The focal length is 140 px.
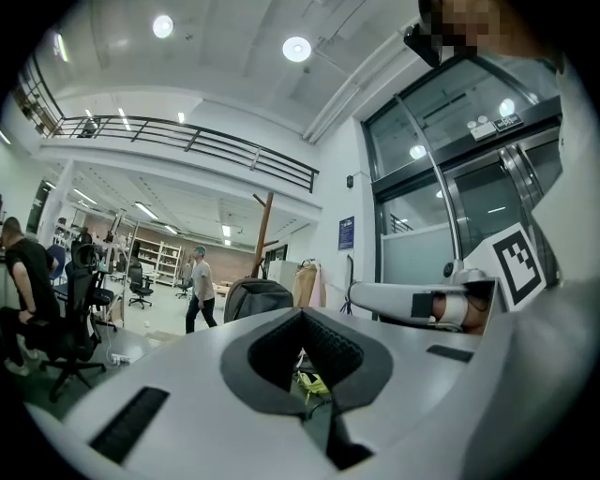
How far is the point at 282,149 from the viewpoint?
296.2 cm

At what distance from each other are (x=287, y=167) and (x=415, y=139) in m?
2.399

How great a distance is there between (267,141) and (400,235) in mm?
3249

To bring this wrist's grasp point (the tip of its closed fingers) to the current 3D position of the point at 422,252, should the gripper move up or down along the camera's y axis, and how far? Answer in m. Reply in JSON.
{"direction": "down", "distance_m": 0.096}

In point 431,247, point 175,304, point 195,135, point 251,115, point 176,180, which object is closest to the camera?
point 431,247

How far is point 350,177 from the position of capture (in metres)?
2.020

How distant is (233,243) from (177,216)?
9.479 feet

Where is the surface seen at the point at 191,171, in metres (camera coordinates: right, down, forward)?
(-1.723, -1.082, 1.785)

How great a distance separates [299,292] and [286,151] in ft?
9.965

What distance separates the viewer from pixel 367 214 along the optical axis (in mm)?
1802

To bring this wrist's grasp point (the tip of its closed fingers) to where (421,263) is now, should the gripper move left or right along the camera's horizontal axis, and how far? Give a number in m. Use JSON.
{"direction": "right", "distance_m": 1.330}

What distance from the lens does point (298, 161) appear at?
116.69 inches

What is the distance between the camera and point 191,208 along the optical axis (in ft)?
10.667

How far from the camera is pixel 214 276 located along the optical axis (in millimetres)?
6102

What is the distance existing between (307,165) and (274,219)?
160.3 cm

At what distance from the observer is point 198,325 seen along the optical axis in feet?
8.855

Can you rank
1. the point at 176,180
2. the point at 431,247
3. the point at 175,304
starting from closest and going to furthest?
the point at 431,247 < the point at 176,180 < the point at 175,304

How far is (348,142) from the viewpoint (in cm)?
231.4

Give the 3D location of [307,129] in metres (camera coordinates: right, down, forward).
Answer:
(0.184, -2.815, 3.099)

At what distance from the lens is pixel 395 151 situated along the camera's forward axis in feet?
5.958

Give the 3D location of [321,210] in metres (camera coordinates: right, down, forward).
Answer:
(0.398, -0.568, 2.723)

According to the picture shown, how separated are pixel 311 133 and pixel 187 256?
698.3cm

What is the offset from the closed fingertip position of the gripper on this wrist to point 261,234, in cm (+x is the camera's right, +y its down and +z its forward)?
(-21.3, -7.7, 60.5)

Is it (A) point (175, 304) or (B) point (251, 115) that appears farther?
(A) point (175, 304)

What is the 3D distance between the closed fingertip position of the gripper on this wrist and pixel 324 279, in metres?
1.470

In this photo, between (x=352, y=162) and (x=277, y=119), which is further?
(x=277, y=119)

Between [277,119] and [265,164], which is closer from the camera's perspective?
[265,164]
